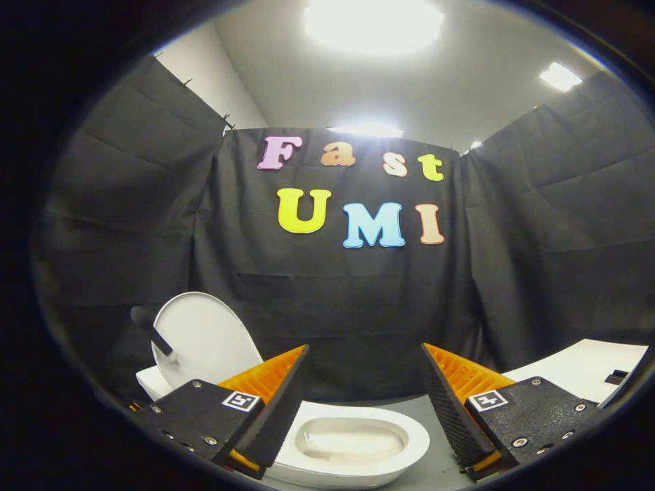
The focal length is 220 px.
Weighing point (424,203) against the black cloth wall seen at (352,300) for camera distance, the nearer is the black cloth wall seen at (352,300).
Weighing point (237,130) against point (361,391) for camera distance, the nearer is point (361,391).
Weighing point (364,339) against point (473,116) for camera distance, the nearer is point (364,339).
Weighing point (529,262) against point (321,121) for camera distance, the nearer is point (529,262).
Going straight from point (364,339) to the black cloth wall seen at (352,300) covers 0.25 meters.
